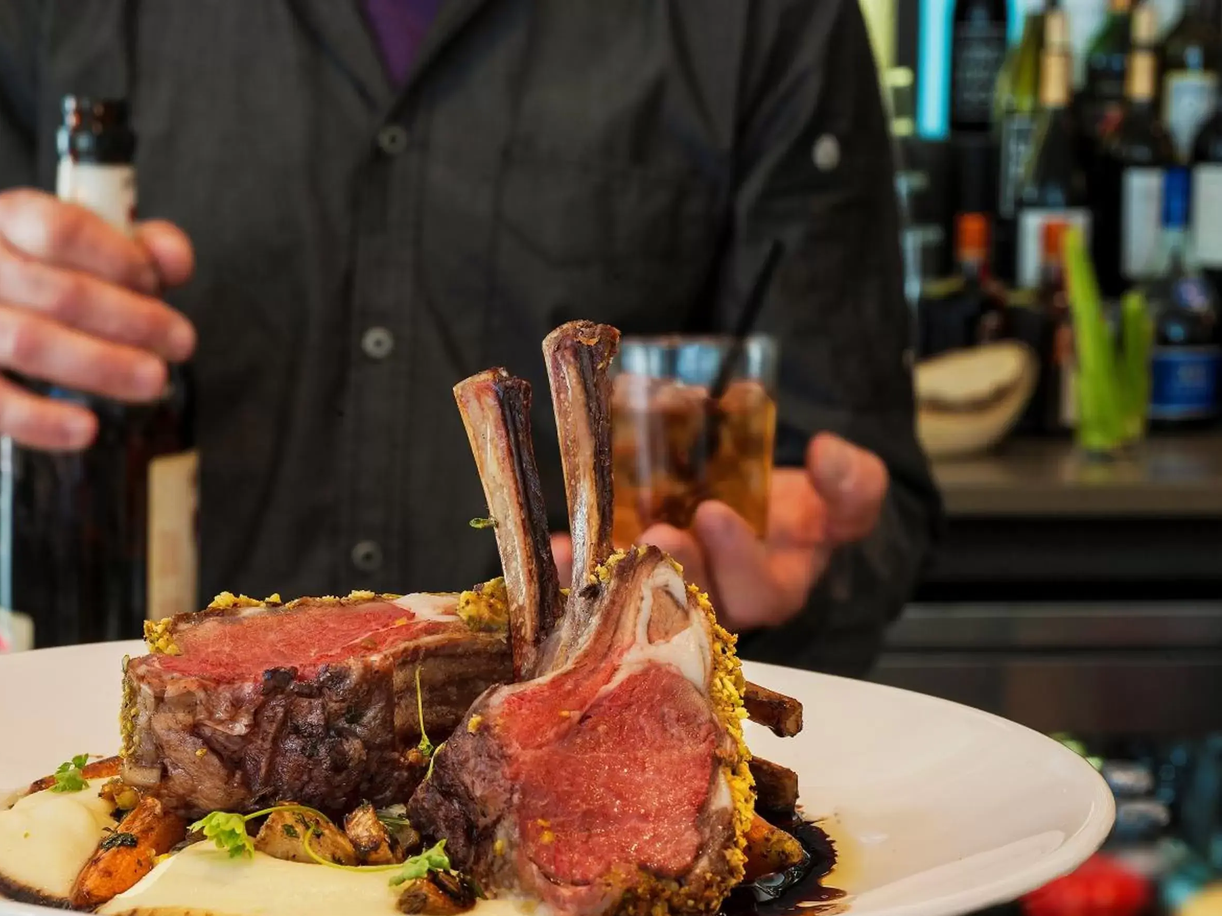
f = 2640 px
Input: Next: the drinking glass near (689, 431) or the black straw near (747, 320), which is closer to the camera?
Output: Looks like the drinking glass.
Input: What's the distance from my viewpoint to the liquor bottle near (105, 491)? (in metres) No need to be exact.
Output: I'd estimate 1.11 metres.
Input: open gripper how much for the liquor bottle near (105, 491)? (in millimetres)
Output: About 80 millimetres across.
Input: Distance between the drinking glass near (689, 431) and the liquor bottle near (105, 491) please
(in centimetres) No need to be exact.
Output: It's about 26 centimetres.
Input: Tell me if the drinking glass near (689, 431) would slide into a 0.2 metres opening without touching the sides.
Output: Yes.
